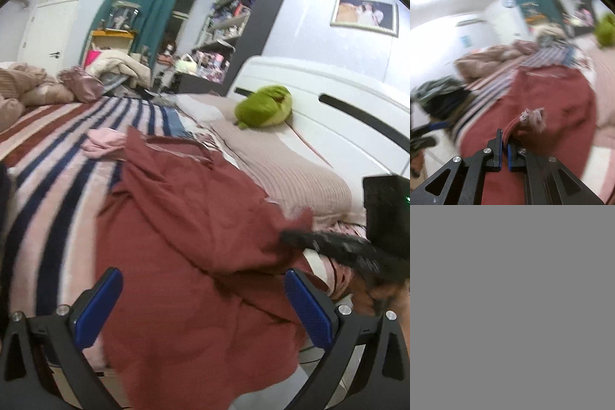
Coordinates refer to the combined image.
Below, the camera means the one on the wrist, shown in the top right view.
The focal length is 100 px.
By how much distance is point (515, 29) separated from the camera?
2.622m

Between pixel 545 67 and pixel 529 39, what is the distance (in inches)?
119.48

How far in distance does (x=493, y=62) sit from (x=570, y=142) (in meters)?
0.994

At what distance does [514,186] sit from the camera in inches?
4.39

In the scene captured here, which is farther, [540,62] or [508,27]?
[508,27]

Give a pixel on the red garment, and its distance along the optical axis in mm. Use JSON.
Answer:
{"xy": [551, 98], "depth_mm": 245}

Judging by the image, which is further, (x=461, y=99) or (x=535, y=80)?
(x=461, y=99)

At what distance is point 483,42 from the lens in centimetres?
274.0

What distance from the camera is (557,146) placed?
5.47 inches

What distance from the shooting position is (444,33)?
1.668m

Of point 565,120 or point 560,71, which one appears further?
point 560,71

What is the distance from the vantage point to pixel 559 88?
258 millimetres

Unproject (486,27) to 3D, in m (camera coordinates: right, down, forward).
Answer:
(-0.847, -2.815, 2.732)

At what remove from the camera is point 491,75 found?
739mm

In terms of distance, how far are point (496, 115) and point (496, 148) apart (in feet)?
0.655

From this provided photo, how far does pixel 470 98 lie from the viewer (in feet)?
1.447

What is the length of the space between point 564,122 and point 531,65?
554mm

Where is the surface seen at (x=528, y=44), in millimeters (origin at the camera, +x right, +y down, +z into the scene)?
(195, -658, 969)
